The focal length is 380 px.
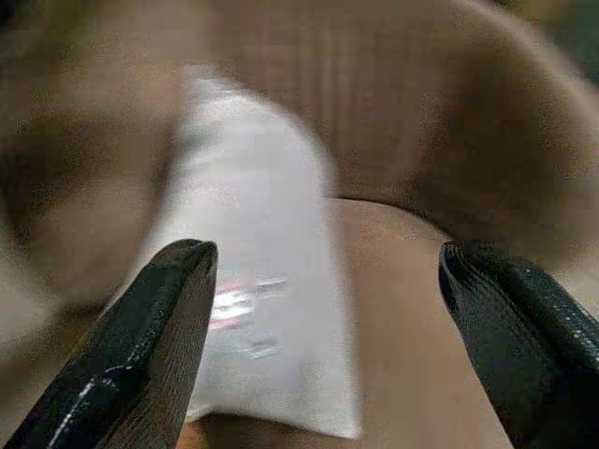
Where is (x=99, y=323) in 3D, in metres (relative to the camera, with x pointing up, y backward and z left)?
(-0.017, -0.064, 0.034)

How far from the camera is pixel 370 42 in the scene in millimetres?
554

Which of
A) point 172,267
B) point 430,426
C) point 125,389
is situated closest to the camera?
point 125,389

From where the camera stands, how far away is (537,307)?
0.218 feet

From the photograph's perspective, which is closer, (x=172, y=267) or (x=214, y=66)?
(x=172, y=267)

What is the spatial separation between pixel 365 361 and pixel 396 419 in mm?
66

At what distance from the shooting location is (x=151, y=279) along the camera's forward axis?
0.244 feet

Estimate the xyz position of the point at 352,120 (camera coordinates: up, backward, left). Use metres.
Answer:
(0.162, -0.605, -0.084)

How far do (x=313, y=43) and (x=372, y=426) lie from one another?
496 mm

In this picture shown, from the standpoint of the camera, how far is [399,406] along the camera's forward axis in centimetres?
41.4

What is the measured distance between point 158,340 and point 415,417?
0.425 metres

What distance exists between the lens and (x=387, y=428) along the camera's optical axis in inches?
15.61

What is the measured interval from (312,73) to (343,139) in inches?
4.75

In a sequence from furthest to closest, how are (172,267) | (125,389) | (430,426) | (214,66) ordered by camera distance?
(214,66)
(430,426)
(172,267)
(125,389)

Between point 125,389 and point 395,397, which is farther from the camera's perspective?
point 395,397

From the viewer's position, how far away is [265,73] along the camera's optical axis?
21.32 inches

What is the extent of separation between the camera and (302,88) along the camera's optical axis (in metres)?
0.564

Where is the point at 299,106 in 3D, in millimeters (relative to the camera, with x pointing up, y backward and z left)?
(175, -575, -1)

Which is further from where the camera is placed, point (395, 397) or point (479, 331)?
point (395, 397)

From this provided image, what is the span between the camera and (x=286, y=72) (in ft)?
1.802

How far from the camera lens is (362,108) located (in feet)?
1.947

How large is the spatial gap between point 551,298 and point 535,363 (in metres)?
0.012

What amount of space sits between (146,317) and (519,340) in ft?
0.218
